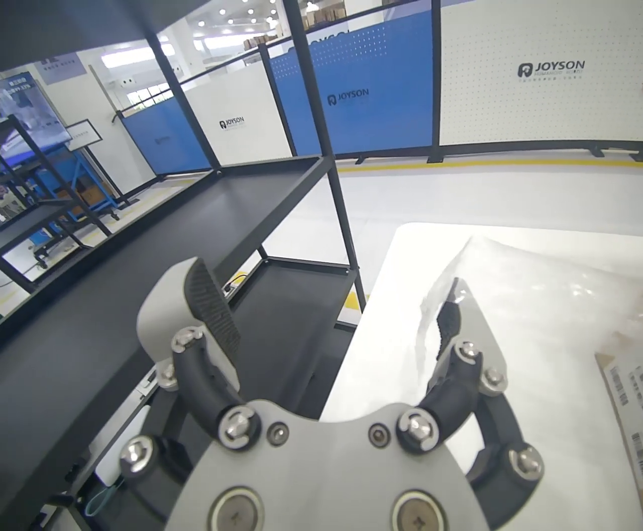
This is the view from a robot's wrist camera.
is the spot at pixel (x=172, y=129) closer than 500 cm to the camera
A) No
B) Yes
B) Yes
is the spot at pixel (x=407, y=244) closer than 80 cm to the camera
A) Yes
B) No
A) Yes
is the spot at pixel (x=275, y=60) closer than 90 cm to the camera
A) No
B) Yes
A) No
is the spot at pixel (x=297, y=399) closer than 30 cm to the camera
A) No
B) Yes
A) No
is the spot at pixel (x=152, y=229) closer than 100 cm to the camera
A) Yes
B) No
A) Yes
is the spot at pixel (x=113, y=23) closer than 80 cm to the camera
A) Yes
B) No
A) Yes
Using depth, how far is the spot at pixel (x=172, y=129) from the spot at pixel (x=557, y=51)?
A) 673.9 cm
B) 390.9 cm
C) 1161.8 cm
B) 390.9 cm
